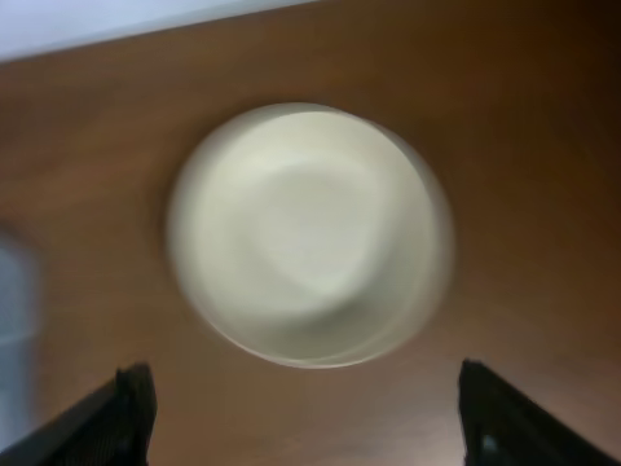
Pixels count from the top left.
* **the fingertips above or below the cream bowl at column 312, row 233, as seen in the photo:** below
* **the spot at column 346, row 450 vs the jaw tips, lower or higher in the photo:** lower
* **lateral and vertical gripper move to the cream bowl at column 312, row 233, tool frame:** right: 0.5 in / down: 3.4 in
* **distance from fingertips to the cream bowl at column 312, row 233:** 11.2 in
